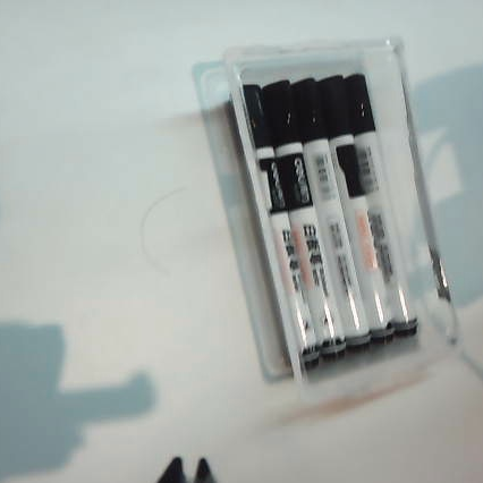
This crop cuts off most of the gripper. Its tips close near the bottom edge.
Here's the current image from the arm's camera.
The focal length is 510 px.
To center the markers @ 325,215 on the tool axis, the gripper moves 5.2 centimeters right and 2.1 centimeters down.
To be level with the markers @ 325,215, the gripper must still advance 17.7 centimeters.
